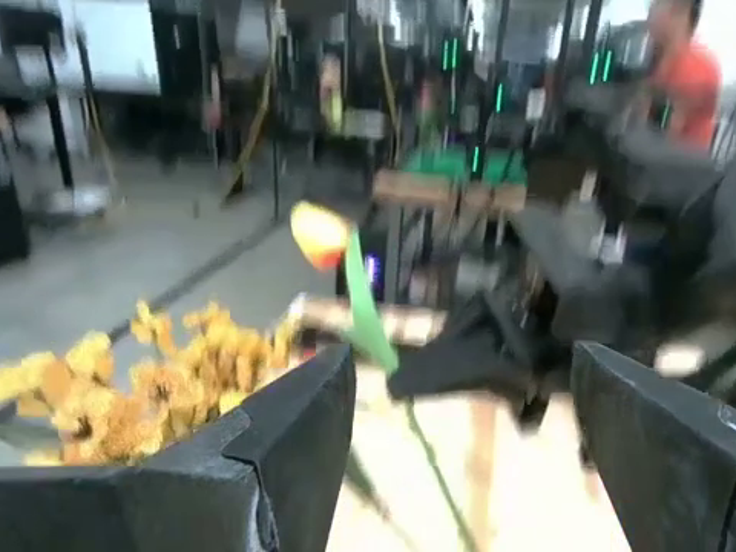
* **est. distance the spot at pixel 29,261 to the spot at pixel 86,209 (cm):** 67.8
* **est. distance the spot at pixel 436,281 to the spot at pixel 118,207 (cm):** 321.0
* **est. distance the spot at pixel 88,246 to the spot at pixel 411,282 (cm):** 245.7
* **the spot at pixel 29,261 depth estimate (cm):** 335.4
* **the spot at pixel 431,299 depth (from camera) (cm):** 232.6
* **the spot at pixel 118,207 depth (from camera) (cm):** 441.0
